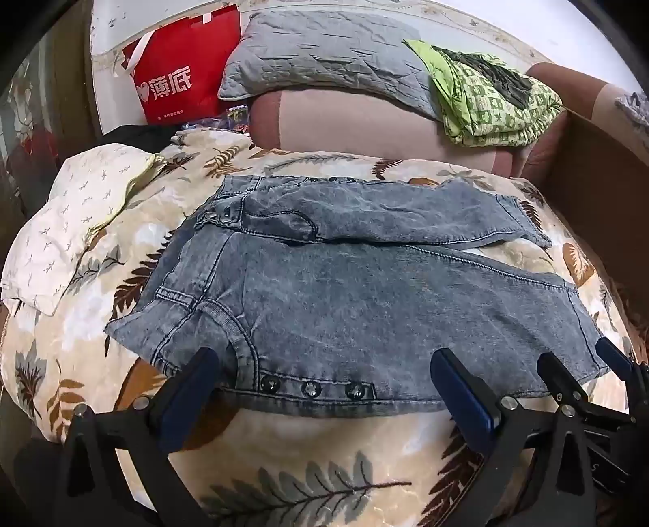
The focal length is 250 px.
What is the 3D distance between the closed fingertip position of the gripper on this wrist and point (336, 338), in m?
0.089

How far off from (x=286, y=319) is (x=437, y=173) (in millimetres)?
519

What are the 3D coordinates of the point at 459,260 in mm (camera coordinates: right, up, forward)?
(178, 24, 294)

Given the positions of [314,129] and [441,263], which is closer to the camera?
[441,263]

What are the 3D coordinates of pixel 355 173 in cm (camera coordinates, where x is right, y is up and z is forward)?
(6.5, 21.4, 47.3)

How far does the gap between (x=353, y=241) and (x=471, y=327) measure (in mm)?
174

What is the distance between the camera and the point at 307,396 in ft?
0.567

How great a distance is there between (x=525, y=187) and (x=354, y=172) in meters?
0.560

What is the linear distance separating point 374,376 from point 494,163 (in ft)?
2.441

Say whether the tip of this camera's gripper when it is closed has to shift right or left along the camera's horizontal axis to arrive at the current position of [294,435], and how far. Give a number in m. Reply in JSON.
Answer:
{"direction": "left", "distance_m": 0.022}

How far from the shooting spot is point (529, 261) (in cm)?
29.4

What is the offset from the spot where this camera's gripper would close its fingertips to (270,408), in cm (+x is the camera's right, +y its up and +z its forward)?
(-4.1, -6.5, 3.9)

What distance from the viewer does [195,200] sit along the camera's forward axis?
0.370 m

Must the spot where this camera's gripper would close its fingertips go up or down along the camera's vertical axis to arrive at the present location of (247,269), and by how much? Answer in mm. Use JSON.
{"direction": "up", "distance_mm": 44}

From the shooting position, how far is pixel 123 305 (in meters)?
0.218

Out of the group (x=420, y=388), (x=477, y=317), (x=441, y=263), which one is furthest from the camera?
(x=441, y=263)

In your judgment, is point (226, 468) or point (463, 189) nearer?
point (226, 468)

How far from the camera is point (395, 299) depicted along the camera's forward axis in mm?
257

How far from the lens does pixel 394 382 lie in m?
0.183

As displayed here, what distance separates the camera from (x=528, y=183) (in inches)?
21.85

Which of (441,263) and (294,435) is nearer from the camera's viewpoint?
(294,435)

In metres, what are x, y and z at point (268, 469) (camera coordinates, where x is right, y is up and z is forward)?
(-0.041, -0.141, 0.143)

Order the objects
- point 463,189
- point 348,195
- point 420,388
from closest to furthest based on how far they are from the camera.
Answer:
point 420,388
point 348,195
point 463,189

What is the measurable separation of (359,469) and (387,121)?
696mm

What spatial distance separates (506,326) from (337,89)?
650 mm

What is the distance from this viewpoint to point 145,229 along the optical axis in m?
0.274

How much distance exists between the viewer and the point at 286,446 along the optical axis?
15.6 cm
